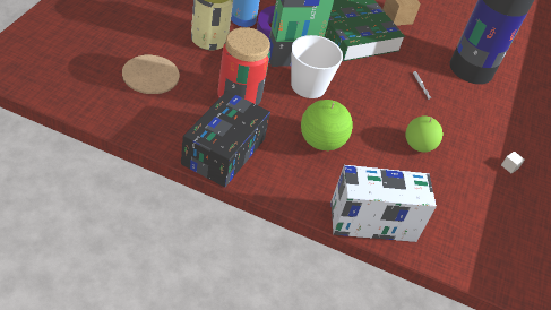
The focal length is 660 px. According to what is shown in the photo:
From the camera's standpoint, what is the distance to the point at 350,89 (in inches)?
46.34

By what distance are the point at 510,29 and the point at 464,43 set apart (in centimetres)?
8.9

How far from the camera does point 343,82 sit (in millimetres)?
1189

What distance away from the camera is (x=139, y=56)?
1140 millimetres

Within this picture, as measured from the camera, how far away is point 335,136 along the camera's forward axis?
3.329ft

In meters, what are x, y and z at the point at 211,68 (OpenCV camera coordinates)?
(-0.111, -0.149, 1.155)

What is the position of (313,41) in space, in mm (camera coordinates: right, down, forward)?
(66, -195, 1142)

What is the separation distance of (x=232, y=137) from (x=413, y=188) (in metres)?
0.270

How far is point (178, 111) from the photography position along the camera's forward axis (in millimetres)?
1071

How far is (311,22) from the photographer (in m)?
1.130

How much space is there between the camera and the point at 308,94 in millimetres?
1136

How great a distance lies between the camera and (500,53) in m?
1.201

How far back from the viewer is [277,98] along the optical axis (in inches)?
44.48

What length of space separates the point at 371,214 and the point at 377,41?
43.3 centimetres

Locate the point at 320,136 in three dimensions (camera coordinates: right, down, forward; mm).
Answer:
(70, -28, 1015)
